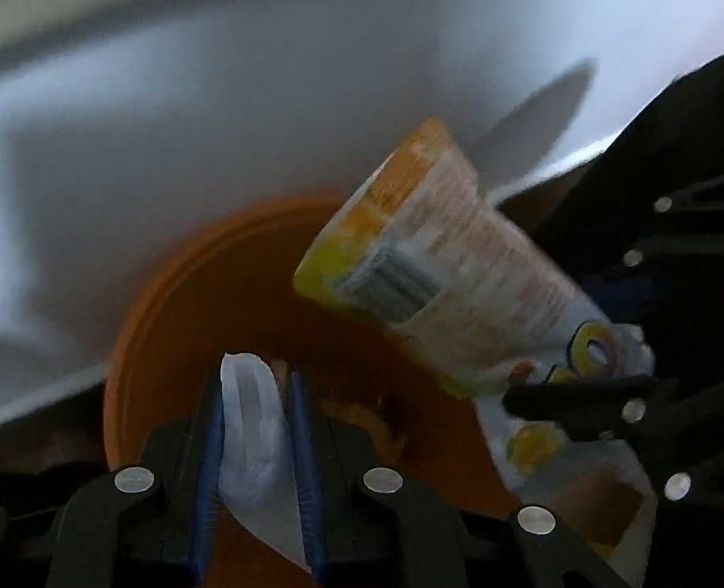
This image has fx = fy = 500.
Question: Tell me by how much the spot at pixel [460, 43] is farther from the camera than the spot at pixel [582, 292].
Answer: Approximately 3 in

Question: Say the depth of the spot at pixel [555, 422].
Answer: Approximately 6 in

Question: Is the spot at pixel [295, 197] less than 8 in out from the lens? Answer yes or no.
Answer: No

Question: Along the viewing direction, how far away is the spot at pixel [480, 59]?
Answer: Approximately 10 in

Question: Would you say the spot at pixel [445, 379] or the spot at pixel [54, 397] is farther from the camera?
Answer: The spot at pixel [54, 397]

